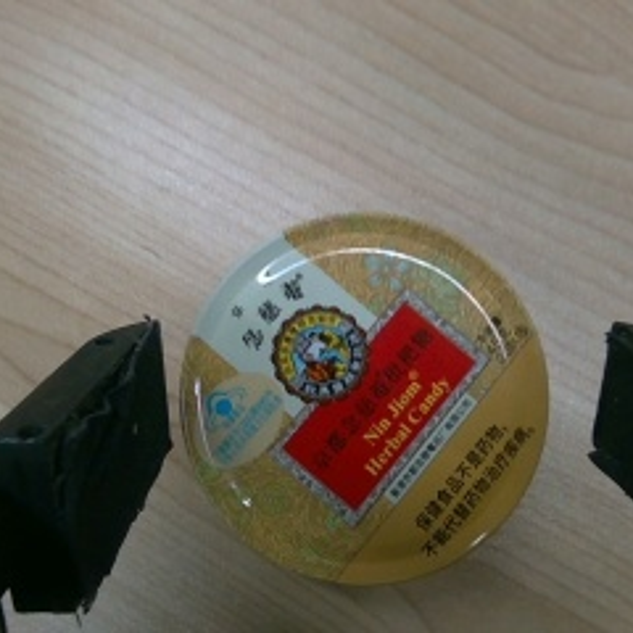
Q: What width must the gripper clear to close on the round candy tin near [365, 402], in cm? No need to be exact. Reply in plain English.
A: The real-world width of the round candy tin near [365, 402] is close to 7 centimetres.
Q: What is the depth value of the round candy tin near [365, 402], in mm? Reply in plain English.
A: Looking through the camera, the round candy tin near [365, 402] is about 105 millimetres away.
